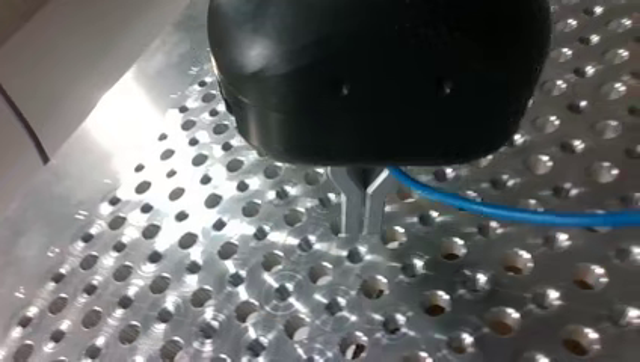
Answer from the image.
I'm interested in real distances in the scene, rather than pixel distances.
point (373, 276) ↔ point (530, 124) distance	8 centimetres
point (373, 276) z distance from camera	15 centimetres
point (530, 124) depth value	17 centimetres
point (326, 251) camera distance	16 centimetres
point (276, 263) camera distance	17 centimetres
